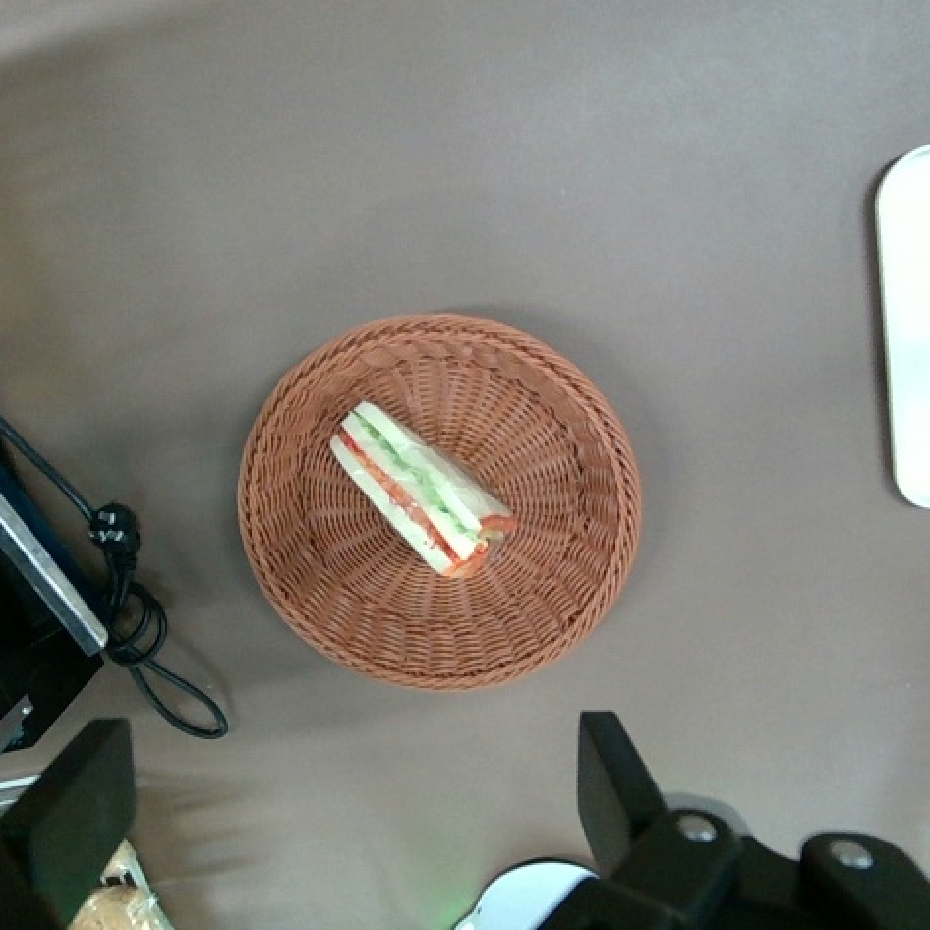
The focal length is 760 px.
If the end effector travels 90 cm straight along where it's pointed, does it stop short of the reddish-brown wicker basket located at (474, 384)? Nope.
Alignment to the reddish-brown wicker basket, two components please: lateral and vertical. Tell me briefly. 2.9 cm to the right and 4.6 cm up.
Give the lateral move that would center the gripper on the sandwich. Answer in a sentence. My estimate is 1.2 cm to the right.
How far must the end effector move forward until its tips are level with the sandwich? Tell me briefly. About 33.0 cm.
